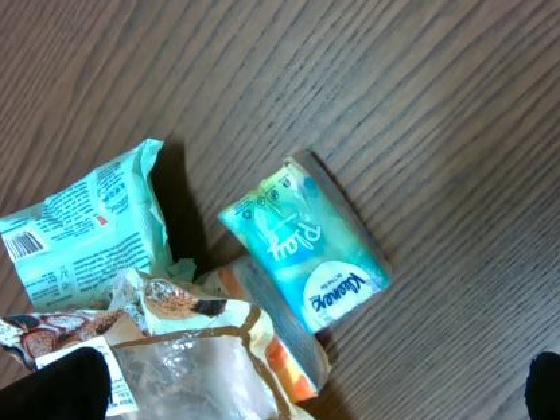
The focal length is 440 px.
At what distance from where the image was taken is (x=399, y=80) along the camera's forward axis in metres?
0.202

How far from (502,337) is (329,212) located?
0.109m

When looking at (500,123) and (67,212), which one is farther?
(67,212)

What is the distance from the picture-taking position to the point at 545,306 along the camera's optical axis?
0.199 meters

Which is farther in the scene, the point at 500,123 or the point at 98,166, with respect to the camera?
the point at 98,166

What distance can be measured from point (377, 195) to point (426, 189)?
2.4 cm

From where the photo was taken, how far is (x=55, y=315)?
22.0cm

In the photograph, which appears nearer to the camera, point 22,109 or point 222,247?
point 222,247

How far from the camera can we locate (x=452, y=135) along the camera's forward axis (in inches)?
7.84

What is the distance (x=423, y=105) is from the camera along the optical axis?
0.201 m

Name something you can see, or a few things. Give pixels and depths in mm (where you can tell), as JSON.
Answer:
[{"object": "crinkled clear bag", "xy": [190, 382]}, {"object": "teal tissue pack", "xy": [303, 248], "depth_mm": 198}, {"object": "teal-and-white wrapper", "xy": [89, 228], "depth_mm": 235}]

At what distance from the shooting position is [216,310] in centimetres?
19.5

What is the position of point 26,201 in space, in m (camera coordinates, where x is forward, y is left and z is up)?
(0.274, 0.150, 0.005)

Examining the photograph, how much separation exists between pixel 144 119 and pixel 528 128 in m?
0.194

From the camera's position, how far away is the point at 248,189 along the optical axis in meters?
0.233

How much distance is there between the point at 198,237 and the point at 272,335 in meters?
0.075

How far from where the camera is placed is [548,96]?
0.185 meters

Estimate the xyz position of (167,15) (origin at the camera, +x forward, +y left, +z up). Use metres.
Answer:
(0.230, 0.057, 0.100)
